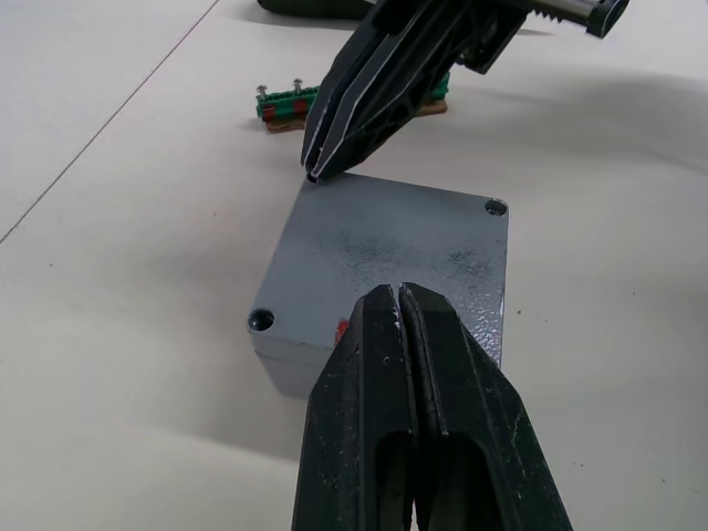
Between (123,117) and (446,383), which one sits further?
(123,117)

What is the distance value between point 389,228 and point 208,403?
0.088 meters

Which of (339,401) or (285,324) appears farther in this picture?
(285,324)

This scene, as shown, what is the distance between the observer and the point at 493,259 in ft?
0.421

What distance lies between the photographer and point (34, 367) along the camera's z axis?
16.3 cm

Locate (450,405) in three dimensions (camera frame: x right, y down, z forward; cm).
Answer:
(1.3, 1.9, 5.9)

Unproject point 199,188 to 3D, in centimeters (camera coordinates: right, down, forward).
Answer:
(-7.8, -3.9, 21.9)

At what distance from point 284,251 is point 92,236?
12.7 cm

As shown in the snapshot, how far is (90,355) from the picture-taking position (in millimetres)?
165

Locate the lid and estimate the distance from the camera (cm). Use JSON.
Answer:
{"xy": [387, 250], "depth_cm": 13.0}

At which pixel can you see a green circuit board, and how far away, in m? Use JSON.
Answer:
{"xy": [290, 107], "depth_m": 0.238}

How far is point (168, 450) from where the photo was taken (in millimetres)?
143

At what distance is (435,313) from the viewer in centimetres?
7.6

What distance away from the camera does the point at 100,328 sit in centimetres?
17.3

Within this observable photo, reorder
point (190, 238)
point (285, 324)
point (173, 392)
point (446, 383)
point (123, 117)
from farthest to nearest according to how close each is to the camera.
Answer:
point (123, 117)
point (190, 238)
point (173, 392)
point (285, 324)
point (446, 383)

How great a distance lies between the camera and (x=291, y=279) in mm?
124

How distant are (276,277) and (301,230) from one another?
18 millimetres

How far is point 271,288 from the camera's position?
12.2cm

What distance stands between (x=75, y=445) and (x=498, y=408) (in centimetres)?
14.8
